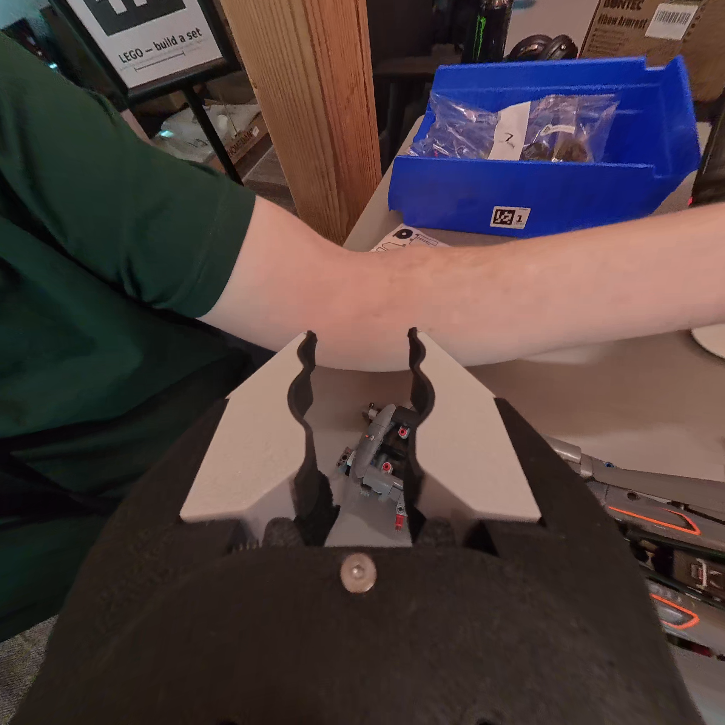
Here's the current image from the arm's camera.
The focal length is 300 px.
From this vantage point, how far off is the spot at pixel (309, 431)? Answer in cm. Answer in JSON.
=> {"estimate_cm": 8.1}
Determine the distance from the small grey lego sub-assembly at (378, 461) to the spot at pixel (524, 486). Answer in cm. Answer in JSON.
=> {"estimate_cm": 20.8}
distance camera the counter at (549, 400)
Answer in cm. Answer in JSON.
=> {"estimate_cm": 29.6}
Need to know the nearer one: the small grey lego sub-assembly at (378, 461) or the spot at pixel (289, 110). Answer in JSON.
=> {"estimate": "small grey lego sub-assembly at (378, 461)"}
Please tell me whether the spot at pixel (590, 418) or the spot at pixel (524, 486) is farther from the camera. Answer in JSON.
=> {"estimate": "spot at pixel (590, 418)"}
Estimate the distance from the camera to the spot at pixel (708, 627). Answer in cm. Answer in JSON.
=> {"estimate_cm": 14.7}
